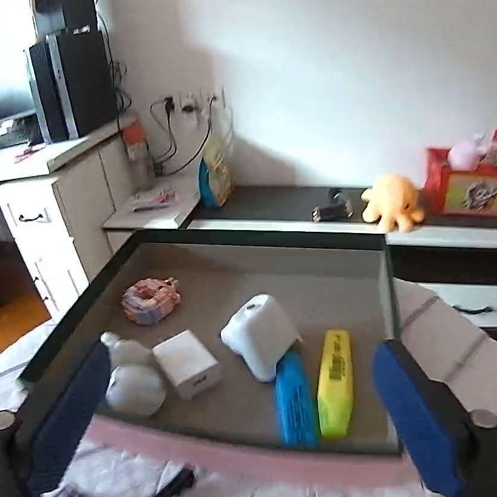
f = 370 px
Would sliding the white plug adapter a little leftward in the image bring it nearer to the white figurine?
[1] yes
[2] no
[1] yes
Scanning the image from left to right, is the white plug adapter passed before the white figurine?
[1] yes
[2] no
[2] no
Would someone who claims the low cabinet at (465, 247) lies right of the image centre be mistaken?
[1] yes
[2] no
[2] no
